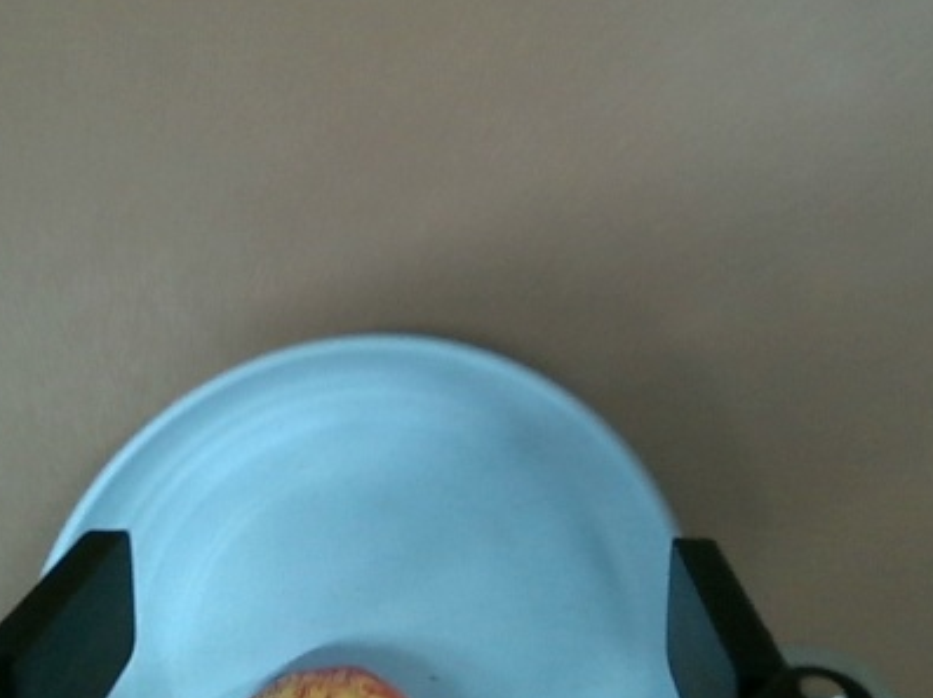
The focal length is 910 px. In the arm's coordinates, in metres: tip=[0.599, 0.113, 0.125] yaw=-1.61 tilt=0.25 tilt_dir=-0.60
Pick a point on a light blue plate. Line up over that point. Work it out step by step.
Light blue plate: pixel (398, 506)
Where the gripper would land: (376, 495)
Offset right in the picture ~ 0.007 m
Offset up in the picture ~ -0.004 m
Picture right, in the arm's axes = (cos(yaw), sin(yaw)) = (cos(-1.61), sin(-1.61)) = (-0.039, -0.999)
Picture up, in the arm's axes = (-sin(yaw), cos(yaw)) = (0.999, -0.039)
Move = offset right * picture right + offset up * picture up = 0.007 * (-0.039, -0.999) + (-0.004) * (0.999, -0.039) = (-0.004, -0.007) m
Target = tip + move = (0.599, 0.113) + (-0.004, -0.007) = (0.595, 0.106) m
Distance to move = sqrt((-0.004)**2 + (-0.007)**2) = 0.008 m
Already lined up (within 0.02 m)? 0.008 < 0.02, so yes
